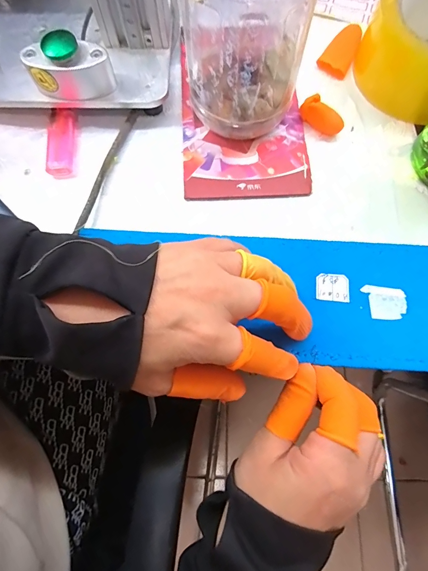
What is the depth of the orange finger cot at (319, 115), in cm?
25.0
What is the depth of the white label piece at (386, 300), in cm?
20.5
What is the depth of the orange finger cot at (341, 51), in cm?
27.1
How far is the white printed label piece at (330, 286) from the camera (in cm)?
20.8
